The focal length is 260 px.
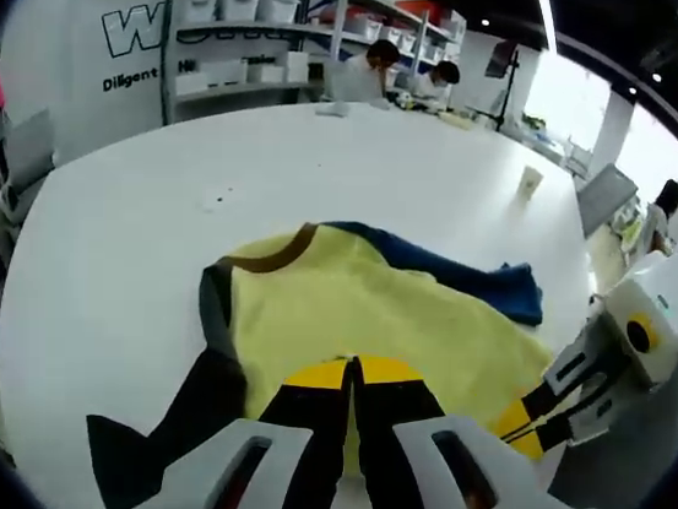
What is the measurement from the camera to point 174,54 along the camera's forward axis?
1.44 m

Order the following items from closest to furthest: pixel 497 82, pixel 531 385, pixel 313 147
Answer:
1. pixel 531 385
2. pixel 313 147
3. pixel 497 82

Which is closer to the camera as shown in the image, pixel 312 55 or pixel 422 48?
pixel 312 55

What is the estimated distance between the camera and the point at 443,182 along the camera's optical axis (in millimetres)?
559

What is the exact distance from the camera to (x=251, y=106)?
2205 millimetres

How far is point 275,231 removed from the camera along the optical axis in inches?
13.66

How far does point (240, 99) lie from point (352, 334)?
2594mm

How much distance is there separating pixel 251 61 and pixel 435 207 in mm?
2677

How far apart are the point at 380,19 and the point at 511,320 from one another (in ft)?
13.09

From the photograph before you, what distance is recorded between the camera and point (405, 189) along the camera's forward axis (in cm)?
49.4

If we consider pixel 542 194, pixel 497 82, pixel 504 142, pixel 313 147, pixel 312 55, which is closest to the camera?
pixel 313 147

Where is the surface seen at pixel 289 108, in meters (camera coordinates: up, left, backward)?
(0.579, 0.200, -0.911)

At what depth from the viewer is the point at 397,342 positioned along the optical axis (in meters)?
0.24

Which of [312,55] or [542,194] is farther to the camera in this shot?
[312,55]

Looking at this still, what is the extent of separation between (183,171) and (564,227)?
0.96 metres

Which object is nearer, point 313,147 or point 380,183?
point 380,183

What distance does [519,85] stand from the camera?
11.238 ft

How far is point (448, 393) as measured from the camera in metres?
0.20

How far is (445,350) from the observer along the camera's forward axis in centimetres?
23.9

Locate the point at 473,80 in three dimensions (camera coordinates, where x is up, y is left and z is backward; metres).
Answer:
(3.261, -2.559, -3.623)

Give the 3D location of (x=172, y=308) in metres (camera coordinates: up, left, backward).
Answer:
(-0.060, 0.177, -0.232)

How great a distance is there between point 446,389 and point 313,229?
226mm

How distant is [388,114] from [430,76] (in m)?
1.21
